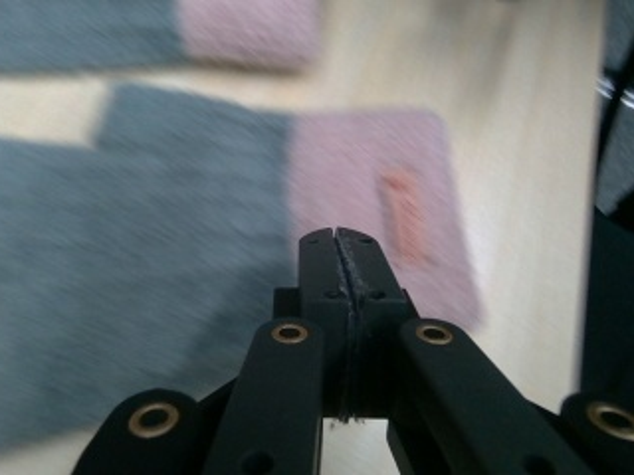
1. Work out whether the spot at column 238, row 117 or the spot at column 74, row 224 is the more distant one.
The spot at column 238, row 117 is more distant.
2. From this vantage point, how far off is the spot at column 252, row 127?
Around 158 mm.
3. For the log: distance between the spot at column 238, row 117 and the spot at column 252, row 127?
Best guess: 6 mm.
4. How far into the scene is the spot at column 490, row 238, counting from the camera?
About 161 mm.
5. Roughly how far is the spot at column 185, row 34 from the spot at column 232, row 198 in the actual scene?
Somewhere around 63 mm.
